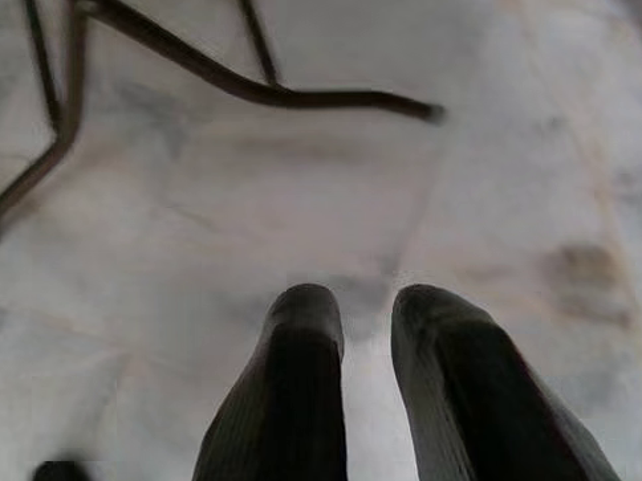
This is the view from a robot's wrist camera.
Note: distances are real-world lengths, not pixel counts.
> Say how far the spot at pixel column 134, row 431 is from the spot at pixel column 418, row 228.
Approx. 44.4 cm.
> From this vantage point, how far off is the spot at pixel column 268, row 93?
Approx. 59.7 cm.
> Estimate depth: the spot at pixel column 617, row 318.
Approx. 67.4 cm.
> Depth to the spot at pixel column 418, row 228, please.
Approx. 70.9 cm.
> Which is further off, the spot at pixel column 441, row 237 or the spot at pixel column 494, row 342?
The spot at pixel column 441, row 237.
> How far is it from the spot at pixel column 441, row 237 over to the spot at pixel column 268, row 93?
Approx. 28.7 cm.
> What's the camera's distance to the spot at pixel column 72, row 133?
Approx. 55.6 cm.
